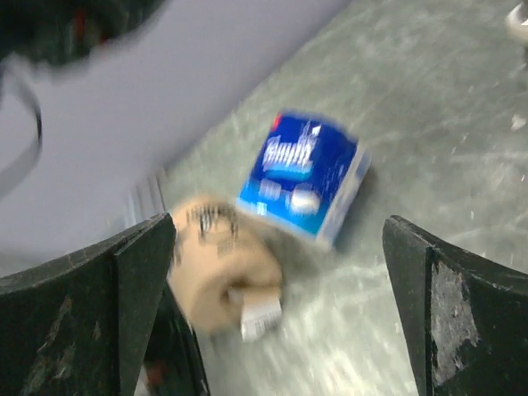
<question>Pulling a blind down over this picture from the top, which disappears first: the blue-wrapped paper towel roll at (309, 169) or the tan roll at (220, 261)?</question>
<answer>the blue-wrapped paper towel roll</answer>
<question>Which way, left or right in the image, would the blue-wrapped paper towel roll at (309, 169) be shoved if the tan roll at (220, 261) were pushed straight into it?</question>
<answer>right</answer>
